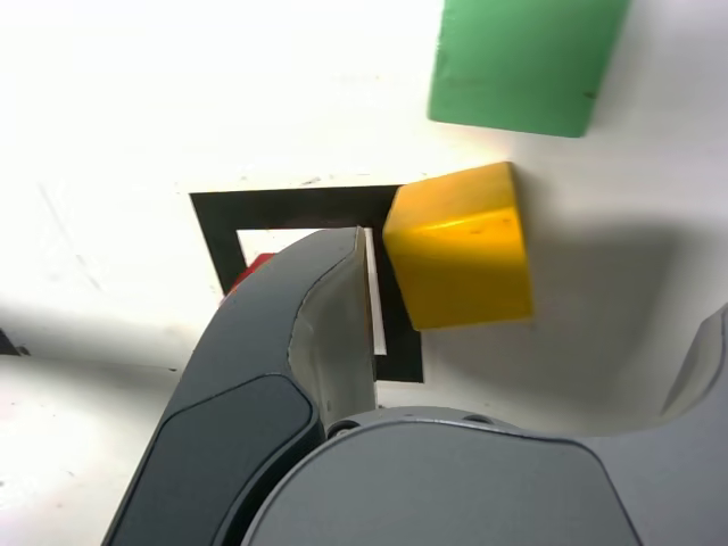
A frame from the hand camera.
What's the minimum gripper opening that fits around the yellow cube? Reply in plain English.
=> From the image, the width of the yellow cube is estimated at 41 millimetres.
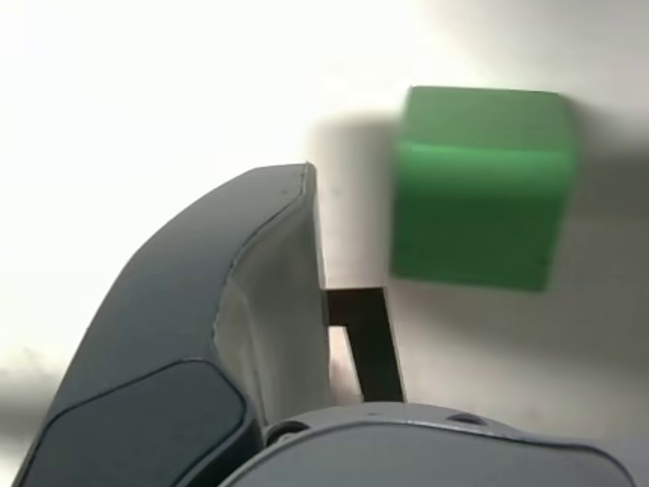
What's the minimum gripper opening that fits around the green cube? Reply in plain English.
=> From the image, the width of the green cube is estimated at 40 millimetres.
